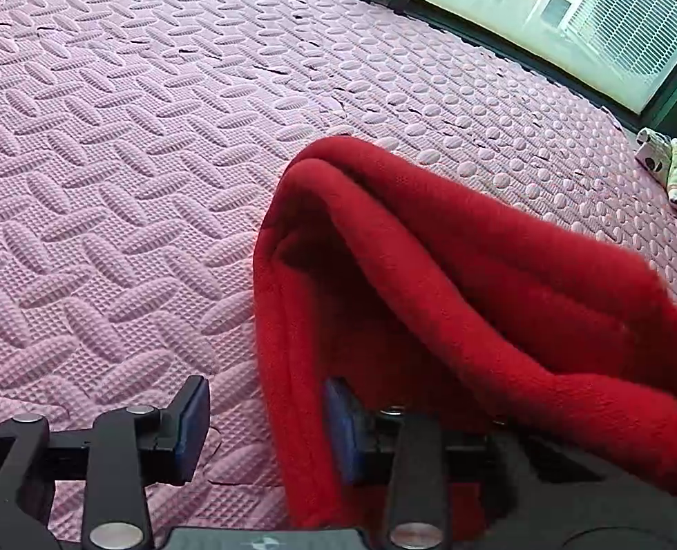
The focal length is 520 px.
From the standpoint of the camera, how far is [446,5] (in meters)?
0.686

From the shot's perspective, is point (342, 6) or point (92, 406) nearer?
point (92, 406)

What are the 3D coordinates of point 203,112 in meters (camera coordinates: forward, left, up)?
(0.308, 0.084, 0.103)

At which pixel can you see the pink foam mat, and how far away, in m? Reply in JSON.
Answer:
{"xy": [98, 165], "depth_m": 0.243}

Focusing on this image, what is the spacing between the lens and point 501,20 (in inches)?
28.19

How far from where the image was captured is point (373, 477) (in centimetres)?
10.1

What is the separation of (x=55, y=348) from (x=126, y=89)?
194mm

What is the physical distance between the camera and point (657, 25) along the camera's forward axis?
28.80 inches

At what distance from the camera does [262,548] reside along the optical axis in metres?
0.057

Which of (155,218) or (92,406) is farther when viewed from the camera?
(155,218)

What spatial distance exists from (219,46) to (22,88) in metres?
0.168

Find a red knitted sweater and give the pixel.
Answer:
(471, 303)

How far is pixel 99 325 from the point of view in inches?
7.38

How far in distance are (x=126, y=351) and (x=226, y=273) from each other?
6.4 centimetres

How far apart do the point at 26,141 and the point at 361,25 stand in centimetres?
41.2

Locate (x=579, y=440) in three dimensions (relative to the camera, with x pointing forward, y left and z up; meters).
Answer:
(0.088, -0.048, -0.032)

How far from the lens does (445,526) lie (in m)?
0.064

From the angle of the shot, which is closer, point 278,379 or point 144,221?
point 278,379

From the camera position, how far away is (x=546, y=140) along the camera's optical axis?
0.541 meters
